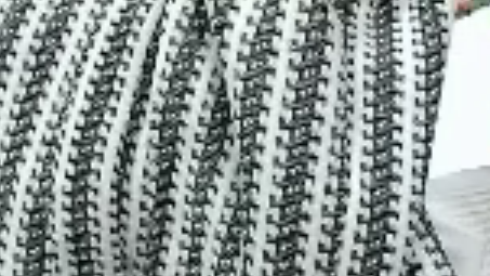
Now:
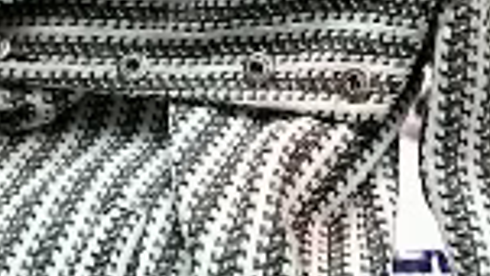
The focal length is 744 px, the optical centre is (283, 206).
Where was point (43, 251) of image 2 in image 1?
[52, 34]
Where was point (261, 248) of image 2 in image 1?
[298, 27]
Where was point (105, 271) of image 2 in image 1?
[121, 56]
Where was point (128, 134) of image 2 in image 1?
out of view
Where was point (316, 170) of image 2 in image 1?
out of view
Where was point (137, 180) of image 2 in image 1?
out of view
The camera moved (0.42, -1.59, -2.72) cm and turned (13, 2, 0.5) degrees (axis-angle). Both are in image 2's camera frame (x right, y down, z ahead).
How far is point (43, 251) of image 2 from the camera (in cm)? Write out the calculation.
Match in image 1: (52, 34)
Lens distortion: small
Corrected for the turn = (52, 34) rotated by (-13, -2, -0.5) degrees = (29, 207)
Shift in y = 207 − 251 = -44 px
Pixels from centre = 207 − 206 = 1 px
Depth = (focal length × move down − pixels from centre × move ahead) / shift = (744 × (-1.59) − 1 × (-2.72)) / (-44) = (-1182.96 − (-2.72)) / (-44) = -1180.24 / (-44) = 26.8 cm
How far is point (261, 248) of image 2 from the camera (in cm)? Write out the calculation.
Match in image 1: (298, 27)
Lens distortion: small
Corrected for the turn = (298, 27) rotated by (-13, -2, -0.5) degrees = (271, 199)
Shift in y = 199 − 248 = -49 px
Pixels from centre = 199 − 206 = -7 px
Depth = (focal length × move down − pixels from centre × move ahead) / shift = (744 × (-1.59) − (-7) × (-2.72)) / (-49) = (-1182.96 − 19.04) / (-49) = -1202 / (-49) = 24.5 cm
